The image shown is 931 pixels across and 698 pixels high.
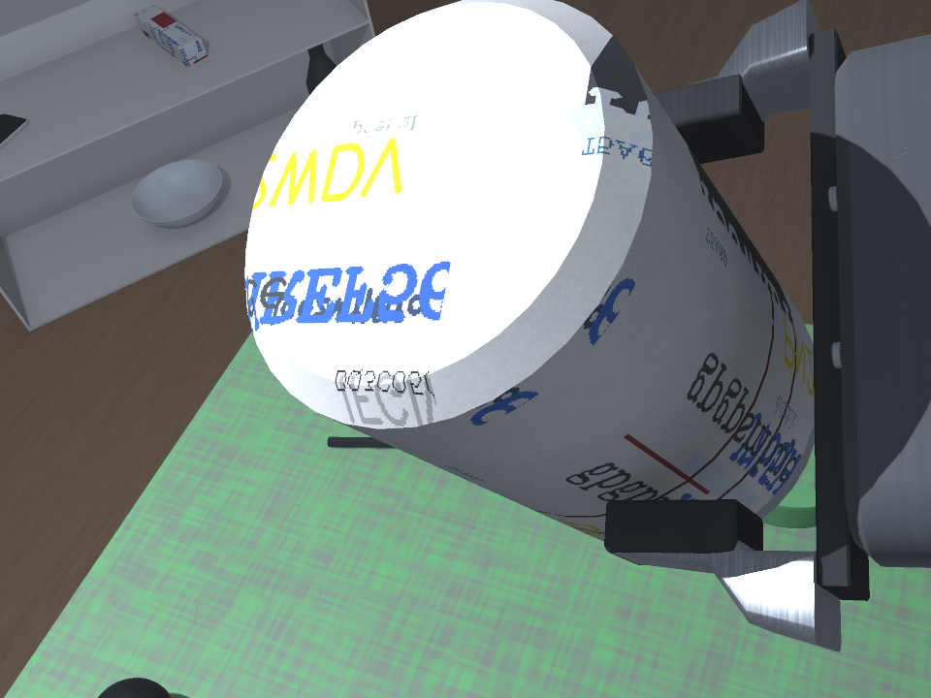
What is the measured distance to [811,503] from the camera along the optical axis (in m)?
0.578

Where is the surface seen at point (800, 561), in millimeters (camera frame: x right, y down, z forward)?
(62, 39, 185)

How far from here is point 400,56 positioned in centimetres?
19.4

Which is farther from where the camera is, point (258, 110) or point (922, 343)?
point (258, 110)

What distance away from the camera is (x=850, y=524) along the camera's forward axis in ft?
0.602

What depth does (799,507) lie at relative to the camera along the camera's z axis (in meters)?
0.578

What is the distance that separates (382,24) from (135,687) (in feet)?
6.932

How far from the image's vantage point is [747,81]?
9.03 inches

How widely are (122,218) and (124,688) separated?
1686mm

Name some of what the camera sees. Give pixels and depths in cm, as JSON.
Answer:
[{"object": "jar", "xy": [525, 273], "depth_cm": 16.1}]

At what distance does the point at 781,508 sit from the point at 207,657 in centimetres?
35.3

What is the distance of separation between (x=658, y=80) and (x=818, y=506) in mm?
2045

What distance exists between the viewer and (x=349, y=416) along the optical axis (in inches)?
6.93

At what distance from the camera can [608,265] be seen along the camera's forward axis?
15.9cm

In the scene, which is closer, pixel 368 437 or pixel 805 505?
pixel 805 505

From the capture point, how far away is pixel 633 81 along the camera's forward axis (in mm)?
169

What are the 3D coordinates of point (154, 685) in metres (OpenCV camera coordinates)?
(-0.173, 0.188, 0.556)

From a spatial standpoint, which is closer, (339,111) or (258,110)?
(339,111)
